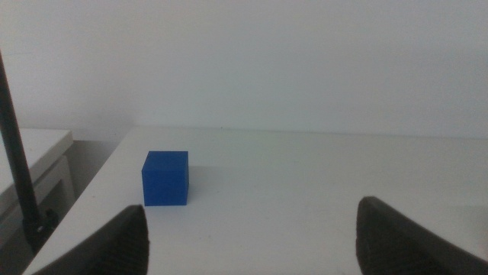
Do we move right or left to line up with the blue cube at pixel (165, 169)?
Hmm, left.
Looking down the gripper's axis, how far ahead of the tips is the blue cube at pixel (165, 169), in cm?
Around 28 centimeters forward.
